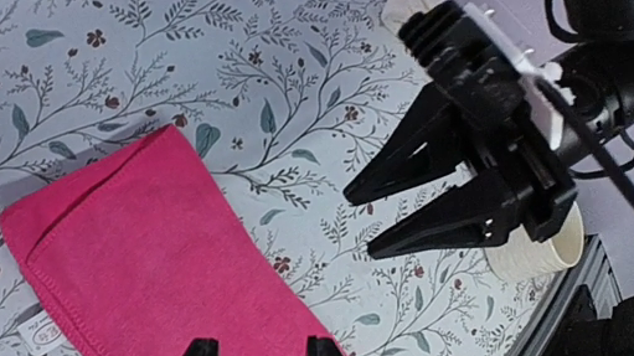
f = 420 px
Q: Would the pink towel @ (132, 248) be close enough for the gripper fingertips to reach if they can move at most 30 cm in a straight line?
A: yes
Q: is the small white tag @ (40, 333) close enough for the fingertips if they can only reach 10 cm?
A: no
